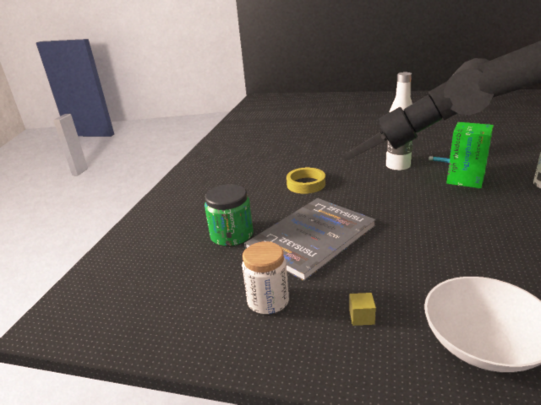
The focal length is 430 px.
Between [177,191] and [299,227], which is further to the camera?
[177,191]

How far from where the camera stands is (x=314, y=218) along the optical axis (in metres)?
0.887

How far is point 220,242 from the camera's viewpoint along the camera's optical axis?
2.766ft

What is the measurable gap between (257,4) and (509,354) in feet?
4.889

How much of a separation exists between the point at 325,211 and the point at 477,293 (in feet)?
1.143

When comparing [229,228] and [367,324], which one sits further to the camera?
[229,228]

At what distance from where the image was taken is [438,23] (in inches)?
60.32

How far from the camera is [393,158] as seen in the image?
42.29 inches

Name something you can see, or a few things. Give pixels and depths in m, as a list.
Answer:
- block [362,309]: 0.627 m
- book [314,235]: 0.831 m
- jar [228,214]: 0.807 m
- box [469,154]: 0.944 m

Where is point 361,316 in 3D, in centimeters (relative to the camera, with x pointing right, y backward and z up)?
(13.4, -63.4, -16.8)

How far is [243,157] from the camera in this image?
1.233 meters

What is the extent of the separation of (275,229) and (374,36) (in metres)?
1.070

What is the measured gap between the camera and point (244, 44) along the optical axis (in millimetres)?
1736

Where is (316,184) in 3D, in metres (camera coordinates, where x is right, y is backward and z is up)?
(0.108, -1.007, 0.042)

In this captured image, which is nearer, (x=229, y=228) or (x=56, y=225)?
(x=229, y=228)

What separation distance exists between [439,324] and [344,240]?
0.244m

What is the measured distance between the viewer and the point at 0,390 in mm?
1458

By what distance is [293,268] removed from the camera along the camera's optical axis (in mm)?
748
